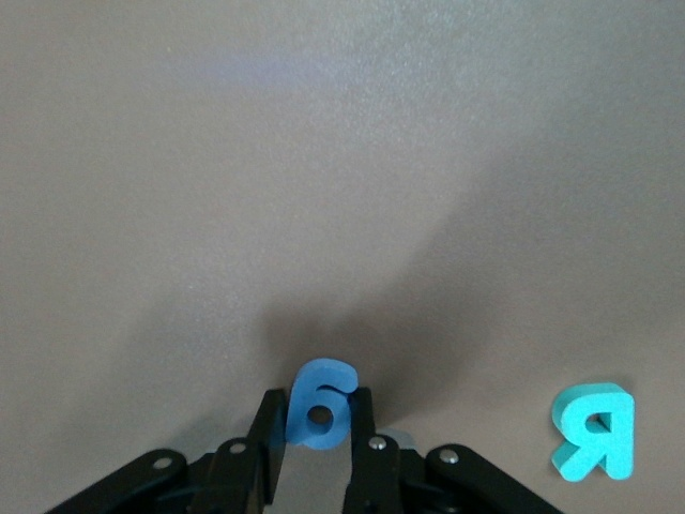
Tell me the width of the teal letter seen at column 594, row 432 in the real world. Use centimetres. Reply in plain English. The estimated width of the teal letter seen at column 594, row 432 is 2.6 centimeters.
